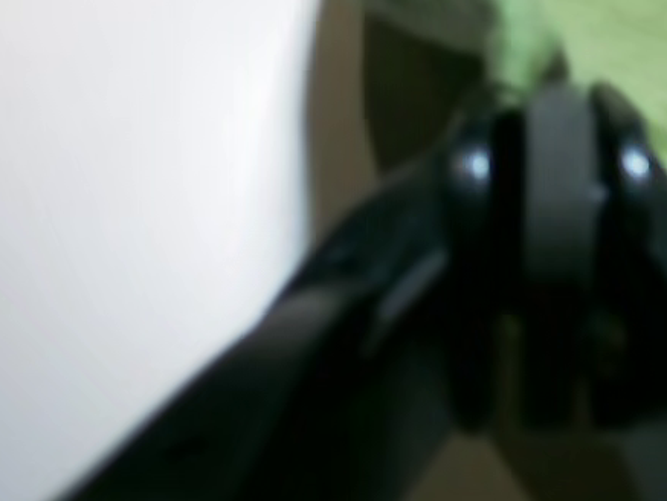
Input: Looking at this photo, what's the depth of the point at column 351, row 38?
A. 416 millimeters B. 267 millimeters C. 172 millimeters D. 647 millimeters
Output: B
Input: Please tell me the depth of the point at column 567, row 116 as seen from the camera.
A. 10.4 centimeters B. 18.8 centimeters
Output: A
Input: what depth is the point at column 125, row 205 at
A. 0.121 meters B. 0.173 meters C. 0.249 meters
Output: C
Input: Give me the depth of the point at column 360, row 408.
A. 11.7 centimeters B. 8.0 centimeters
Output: B
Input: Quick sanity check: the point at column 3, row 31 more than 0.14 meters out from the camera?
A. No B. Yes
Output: B
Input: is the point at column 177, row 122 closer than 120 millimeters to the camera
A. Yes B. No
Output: B
